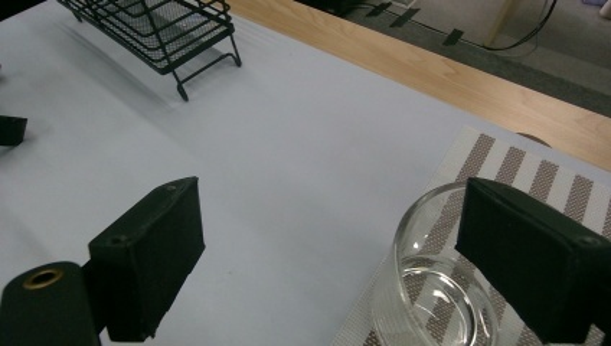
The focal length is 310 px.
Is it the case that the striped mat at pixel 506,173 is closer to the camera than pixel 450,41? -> Yep.
